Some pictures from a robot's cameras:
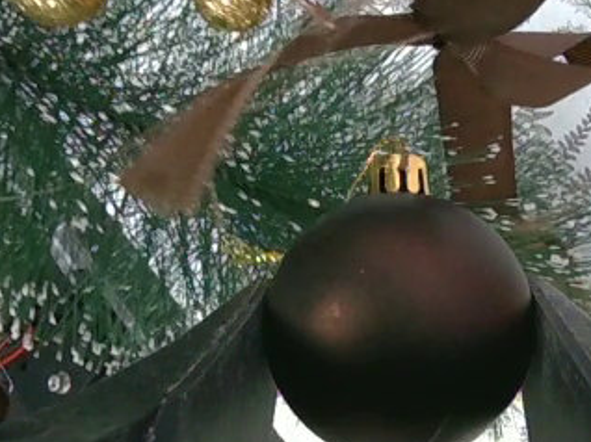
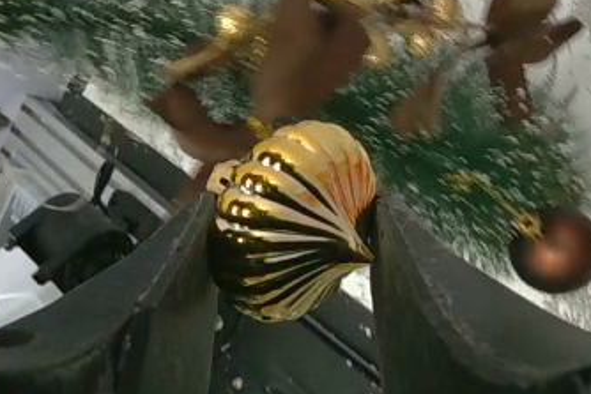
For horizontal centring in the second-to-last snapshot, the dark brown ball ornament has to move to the left.
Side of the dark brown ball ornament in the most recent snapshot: right.
